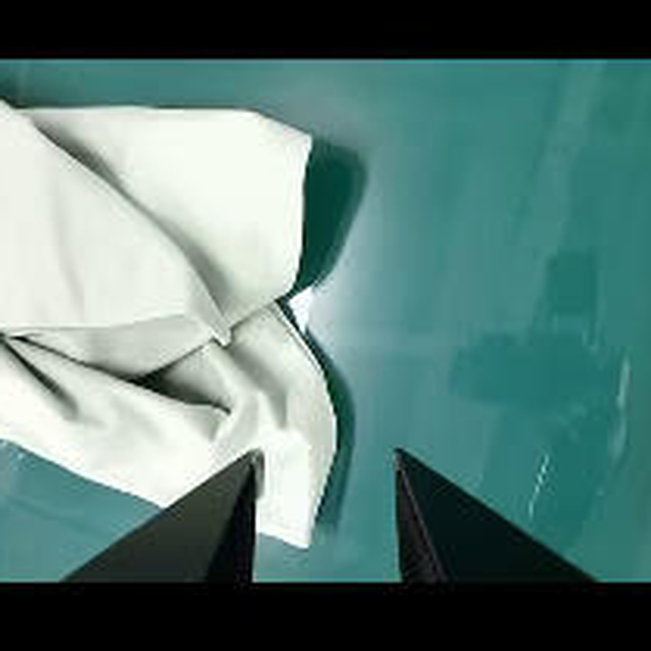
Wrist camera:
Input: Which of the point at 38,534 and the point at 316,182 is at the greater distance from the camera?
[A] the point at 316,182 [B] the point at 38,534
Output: [B]
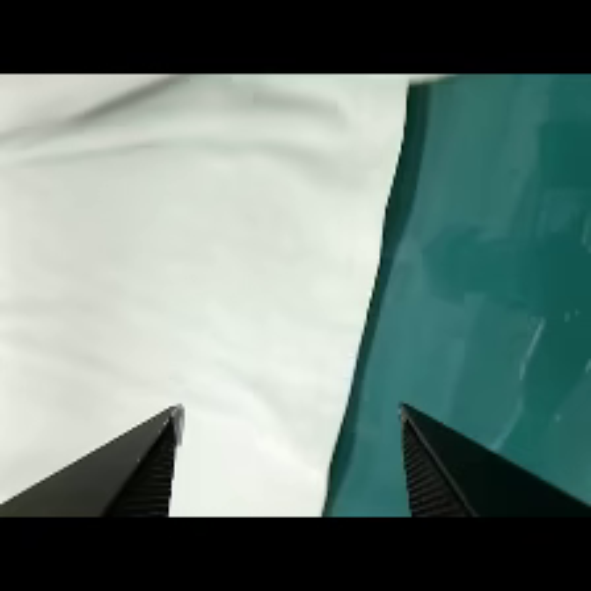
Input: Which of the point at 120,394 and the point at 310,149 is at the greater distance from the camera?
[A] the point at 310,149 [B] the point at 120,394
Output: [B]
